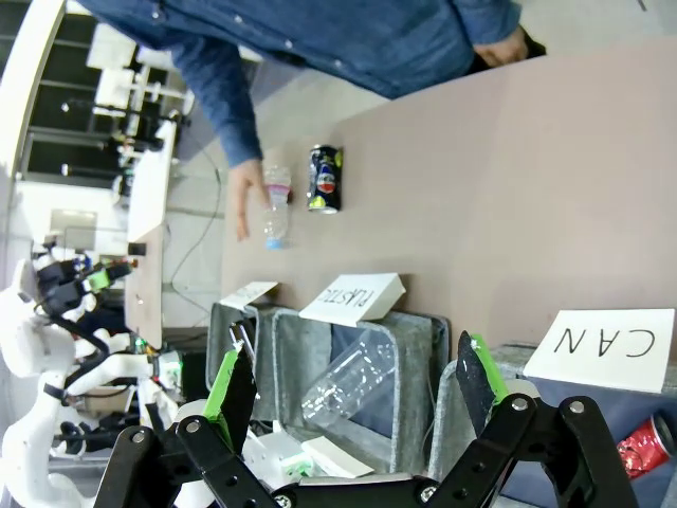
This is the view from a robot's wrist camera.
Give me the longest visible dimension of the black can at x=325, y=164. Give it in centimetres. Just the number.

11.6

How much is the width of the black can at x=325, y=164 (centimetres)? Just the number.

5.4

How far does the camera sit from the black can at x=325, y=164 (centimetres)? Just the number.

63.5

What is the distance between the camera and the red can at x=647, y=449 (centimetres)? Just the number.

22.9

